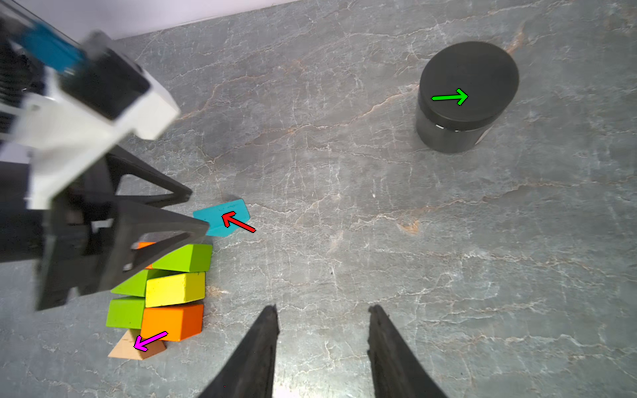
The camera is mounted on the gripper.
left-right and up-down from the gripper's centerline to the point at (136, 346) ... 0.209 m to the left; 0.169 m down
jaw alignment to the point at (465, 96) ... 0.114 m to the right; 0.073 m up
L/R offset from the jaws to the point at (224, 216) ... 0.097 m to the left
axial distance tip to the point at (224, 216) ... 0.125 m
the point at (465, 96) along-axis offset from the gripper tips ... 0.129 m
